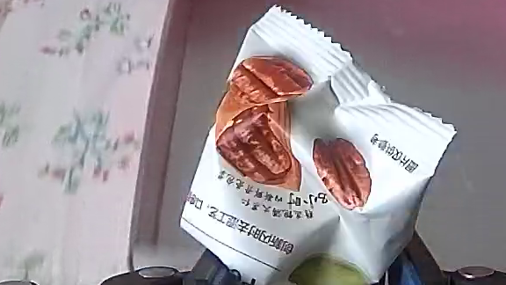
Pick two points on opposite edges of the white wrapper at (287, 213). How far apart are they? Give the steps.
Real size ≈ 3.9 cm
Edges: (193, 181), (397, 251)
Apparent size = √((397 − 193)² + (251 − 181)²) = 216 px
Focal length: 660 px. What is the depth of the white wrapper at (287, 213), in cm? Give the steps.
Distance = focal length × real size / apparent size = 660 × 3.9 / 216 = 11.9 cm
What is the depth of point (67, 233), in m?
0.248
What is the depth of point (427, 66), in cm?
34.7
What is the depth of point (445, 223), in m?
0.280
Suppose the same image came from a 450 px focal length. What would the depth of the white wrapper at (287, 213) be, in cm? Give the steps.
Distance = focal length × real size / apparent size = 450 × 3.9 / 216 = 8.1 cm
